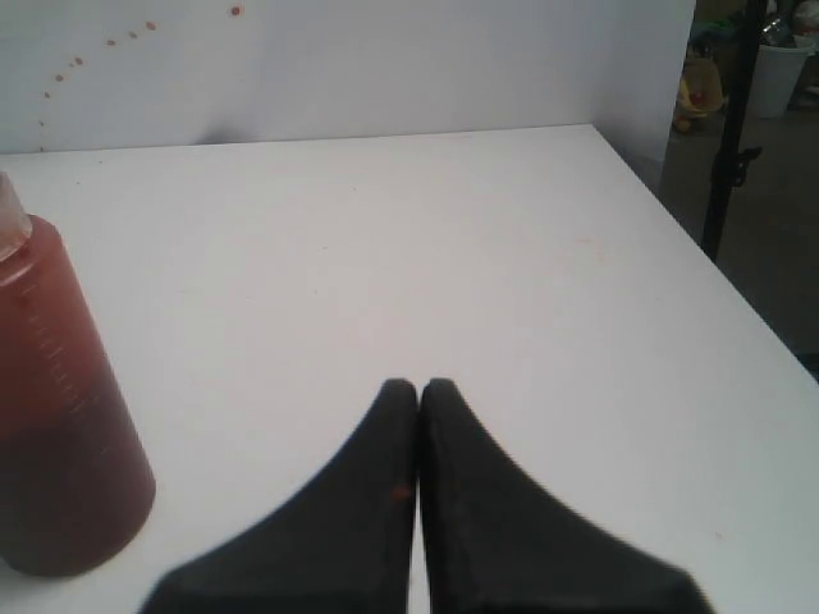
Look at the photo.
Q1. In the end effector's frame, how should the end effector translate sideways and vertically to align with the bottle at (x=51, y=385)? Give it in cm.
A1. 13.3 centimeters left / 4.5 centimeters down

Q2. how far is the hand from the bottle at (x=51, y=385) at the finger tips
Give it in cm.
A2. About 17.8 centimeters

